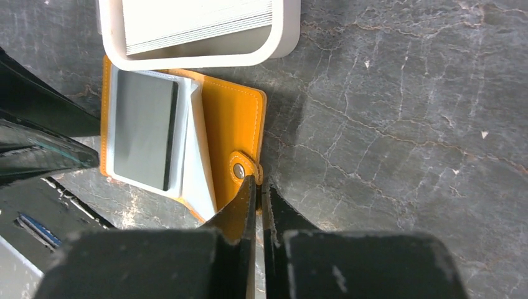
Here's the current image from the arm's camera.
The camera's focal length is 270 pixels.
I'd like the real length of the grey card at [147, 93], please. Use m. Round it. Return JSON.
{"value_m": 0.08}
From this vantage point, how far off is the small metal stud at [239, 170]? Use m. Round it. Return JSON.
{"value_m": 0.17}
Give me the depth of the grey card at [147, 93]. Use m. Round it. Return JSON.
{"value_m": 0.20}
